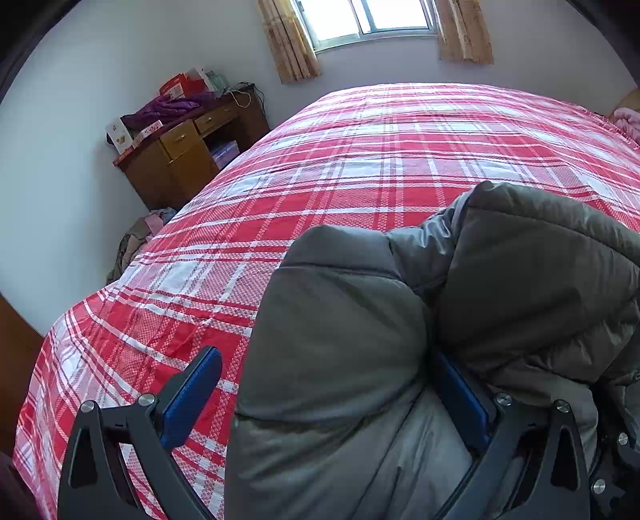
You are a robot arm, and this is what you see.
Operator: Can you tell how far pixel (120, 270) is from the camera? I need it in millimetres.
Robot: About 1188 mm
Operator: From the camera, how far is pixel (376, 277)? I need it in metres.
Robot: About 0.089 m
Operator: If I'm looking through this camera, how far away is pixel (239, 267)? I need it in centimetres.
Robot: About 20.6 cm
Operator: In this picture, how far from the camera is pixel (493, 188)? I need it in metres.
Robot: About 0.071 m
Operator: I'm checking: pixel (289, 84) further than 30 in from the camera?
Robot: Yes
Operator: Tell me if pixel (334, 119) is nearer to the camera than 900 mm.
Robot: Yes
